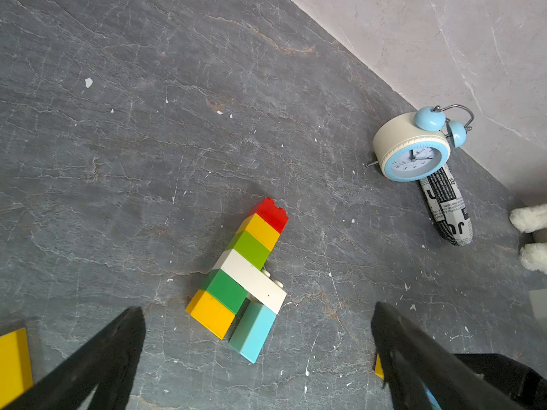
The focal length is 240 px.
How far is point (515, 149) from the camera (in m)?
0.496
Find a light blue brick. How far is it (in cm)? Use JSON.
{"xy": [253, 327], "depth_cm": 19.7}
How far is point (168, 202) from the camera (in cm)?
23.0
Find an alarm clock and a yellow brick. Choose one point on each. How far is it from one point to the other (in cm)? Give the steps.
Alarm clock: pixel (410, 143), depth ≈ 30.2 cm
Yellow brick: pixel (206, 309), depth ≈ 18.7 cm
Offset across the image ≈ 27.2 cm
Depth offset = 30.2 - 18.7 = 11.5 cm
Distance = √(offset across the image² + depth offset²) = √(27.2² + 11.5²) = 29.5 cm
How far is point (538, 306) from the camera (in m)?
0.444
